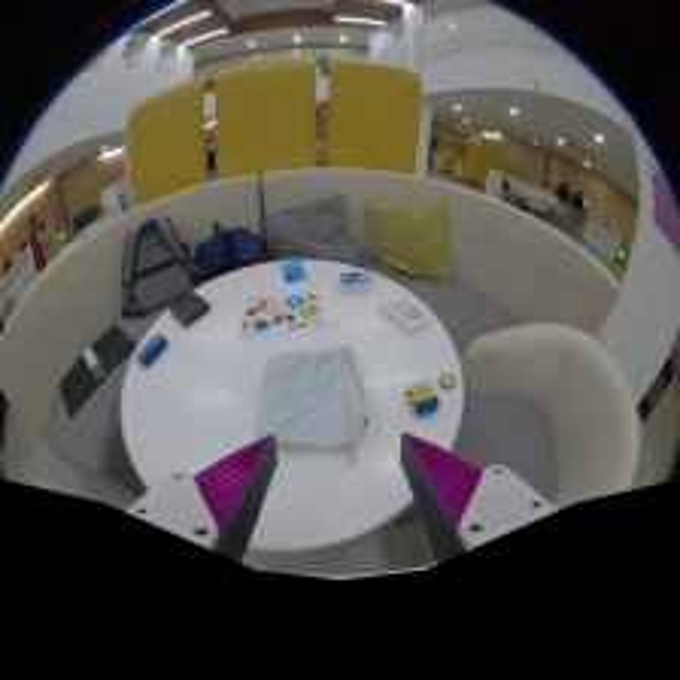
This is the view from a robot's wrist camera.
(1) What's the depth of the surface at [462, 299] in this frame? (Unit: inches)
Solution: 46.8 in.
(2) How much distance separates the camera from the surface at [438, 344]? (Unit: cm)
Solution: 60.0 cm.
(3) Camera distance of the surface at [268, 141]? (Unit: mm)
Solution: 1105 mm.
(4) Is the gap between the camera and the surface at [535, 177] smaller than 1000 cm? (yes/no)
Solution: Yes.
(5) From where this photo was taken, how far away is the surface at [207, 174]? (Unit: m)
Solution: 1.187 m.
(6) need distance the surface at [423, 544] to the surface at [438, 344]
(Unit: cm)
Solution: 88.9 cm.
